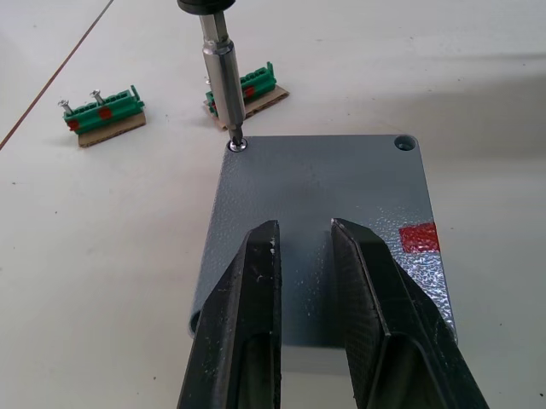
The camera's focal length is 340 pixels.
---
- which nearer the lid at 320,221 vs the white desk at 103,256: the lid
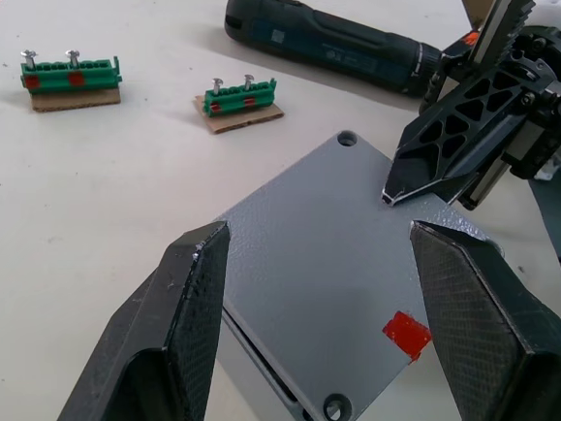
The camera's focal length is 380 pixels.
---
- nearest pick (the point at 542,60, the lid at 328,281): the lid at 328,281
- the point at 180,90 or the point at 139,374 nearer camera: the point at 139,374
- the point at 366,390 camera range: 10.2 cm
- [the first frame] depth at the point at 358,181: 11.8 cm
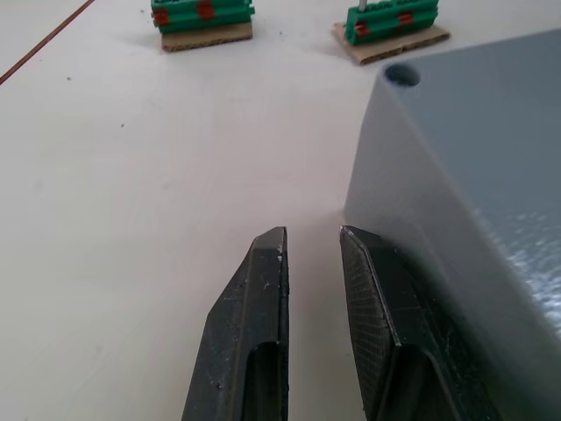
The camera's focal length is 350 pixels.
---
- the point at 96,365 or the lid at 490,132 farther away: the point at 96,365
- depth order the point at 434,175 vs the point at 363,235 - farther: the point at 363,235
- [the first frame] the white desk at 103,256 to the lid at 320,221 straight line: 12.3 cm
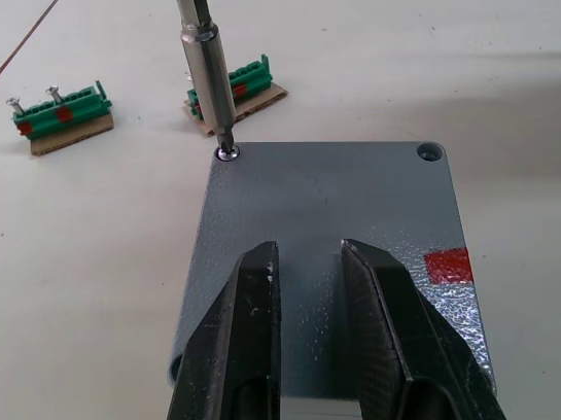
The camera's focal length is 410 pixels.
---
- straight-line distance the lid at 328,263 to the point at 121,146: 15.6 cm
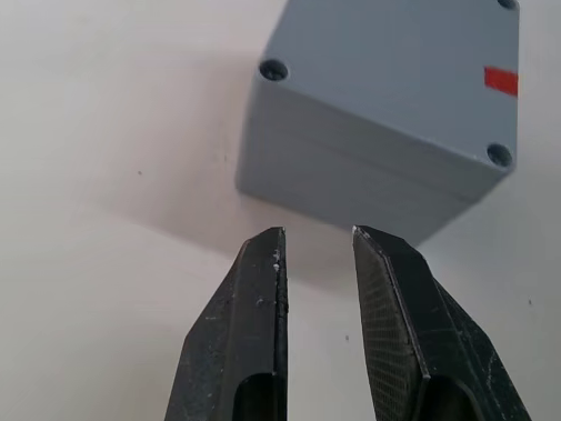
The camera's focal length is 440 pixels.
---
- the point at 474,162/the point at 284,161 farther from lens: the point at 284,161
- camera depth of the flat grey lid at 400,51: 12.7 cm
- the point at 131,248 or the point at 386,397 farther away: the point at 131,248
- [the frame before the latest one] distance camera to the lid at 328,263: 10.3 cm
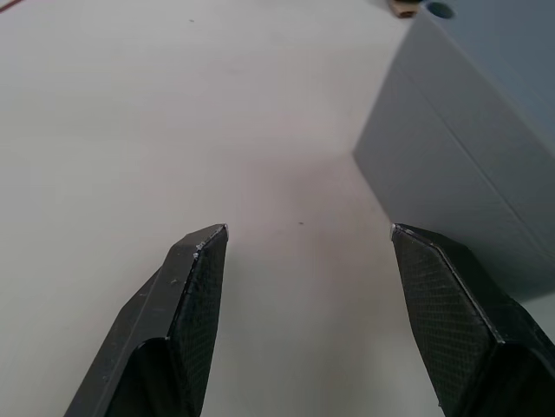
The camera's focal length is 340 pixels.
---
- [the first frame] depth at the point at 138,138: 22.0 cm
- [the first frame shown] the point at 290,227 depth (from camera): 10.8 cm
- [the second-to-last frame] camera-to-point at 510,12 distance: 14.8 cm
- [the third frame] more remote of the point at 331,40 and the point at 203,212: the point at 331,40
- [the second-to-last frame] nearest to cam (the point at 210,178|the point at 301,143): the point at 301,143
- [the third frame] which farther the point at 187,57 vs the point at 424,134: the point at 187,57
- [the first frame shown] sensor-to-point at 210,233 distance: 10.7 cm
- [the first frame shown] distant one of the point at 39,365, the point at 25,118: the point at 25,118
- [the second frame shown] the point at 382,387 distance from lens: 10.2 cm
